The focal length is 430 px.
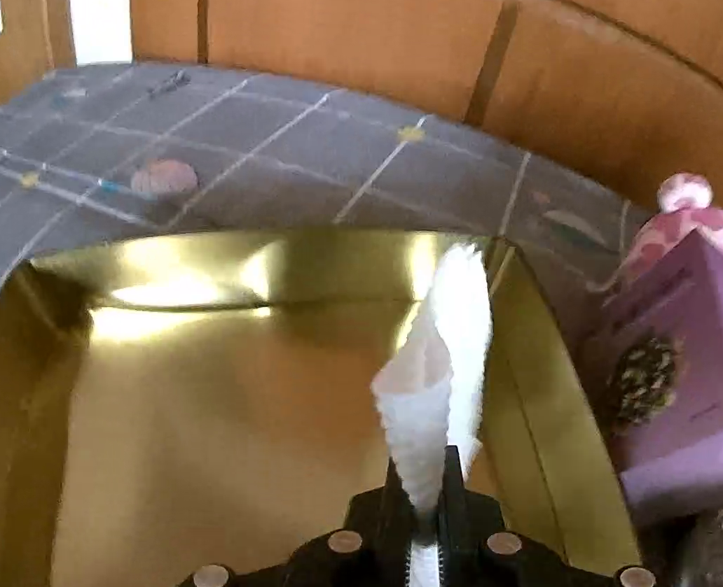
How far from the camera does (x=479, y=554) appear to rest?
69 millimetres

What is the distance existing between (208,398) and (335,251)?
95 mm

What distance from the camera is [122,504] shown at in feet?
0.511

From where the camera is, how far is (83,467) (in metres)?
0.164

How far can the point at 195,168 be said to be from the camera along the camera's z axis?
0.320m

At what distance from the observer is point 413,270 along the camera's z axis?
225 millimetres

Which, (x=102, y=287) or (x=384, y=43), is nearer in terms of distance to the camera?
(x=102, y=287)

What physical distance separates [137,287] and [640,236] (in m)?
0.301

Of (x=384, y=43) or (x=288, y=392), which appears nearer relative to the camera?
(x=288, y=392)

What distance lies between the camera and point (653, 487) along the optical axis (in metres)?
0.126

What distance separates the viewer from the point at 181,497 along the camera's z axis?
0.532 ft

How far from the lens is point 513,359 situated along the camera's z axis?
0.672ft

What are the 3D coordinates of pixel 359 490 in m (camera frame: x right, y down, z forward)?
(-0.002, 0.084, 0.173)

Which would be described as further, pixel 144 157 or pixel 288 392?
pixel 144 157

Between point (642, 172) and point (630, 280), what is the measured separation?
240mm

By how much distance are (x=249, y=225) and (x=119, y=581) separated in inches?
8.69

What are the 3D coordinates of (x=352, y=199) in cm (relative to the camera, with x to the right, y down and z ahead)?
(-0.8, -6.7, 30.4)

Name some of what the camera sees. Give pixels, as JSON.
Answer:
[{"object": "gold box", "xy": [40, 414]}]
